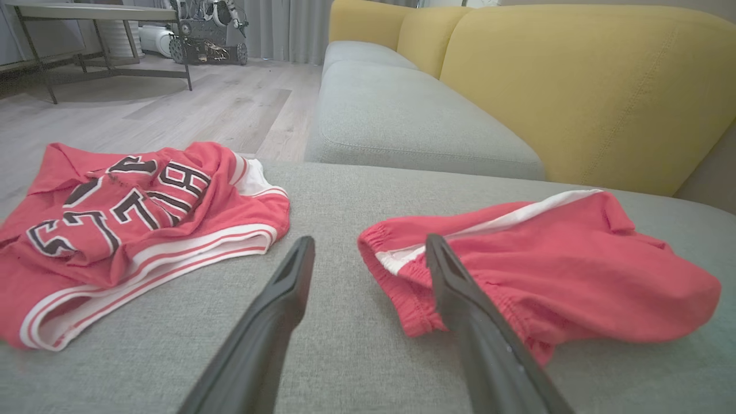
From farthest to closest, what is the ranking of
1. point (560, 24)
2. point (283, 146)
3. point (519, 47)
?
1. point (283, 146)
2. point (519, 47)
3. point (560, 24)

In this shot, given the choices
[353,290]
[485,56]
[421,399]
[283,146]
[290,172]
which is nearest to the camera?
[421,399]

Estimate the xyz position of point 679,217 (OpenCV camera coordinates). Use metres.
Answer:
(0.473, -0.003, 0.403)

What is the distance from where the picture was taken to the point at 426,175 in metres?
0.42

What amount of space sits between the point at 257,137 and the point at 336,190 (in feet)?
3.98

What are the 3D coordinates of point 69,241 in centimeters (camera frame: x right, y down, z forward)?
(-19.7, 1.4, 17.5)

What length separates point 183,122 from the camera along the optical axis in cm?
141.2

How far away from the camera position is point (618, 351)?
0.653ft

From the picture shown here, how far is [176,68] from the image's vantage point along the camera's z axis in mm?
2358

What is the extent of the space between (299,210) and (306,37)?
3629 mm

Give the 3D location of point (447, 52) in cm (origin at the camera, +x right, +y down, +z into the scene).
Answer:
(40.0, -85.5, 141.5)

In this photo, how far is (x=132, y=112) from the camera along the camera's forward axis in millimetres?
1436

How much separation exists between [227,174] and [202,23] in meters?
3.26

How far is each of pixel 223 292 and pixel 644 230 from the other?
1.561 ft

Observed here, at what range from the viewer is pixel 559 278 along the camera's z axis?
195mm

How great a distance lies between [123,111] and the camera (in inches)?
56.28

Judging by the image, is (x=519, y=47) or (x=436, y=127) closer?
(x=436, y=127)

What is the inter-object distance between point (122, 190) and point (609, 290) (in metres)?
0.38

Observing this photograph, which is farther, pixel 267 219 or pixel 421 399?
pixel 267 219

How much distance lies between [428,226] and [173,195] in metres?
0.22

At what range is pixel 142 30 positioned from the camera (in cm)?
252.5

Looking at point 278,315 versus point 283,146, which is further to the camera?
point 283,146

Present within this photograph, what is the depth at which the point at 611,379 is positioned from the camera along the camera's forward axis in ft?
0.60
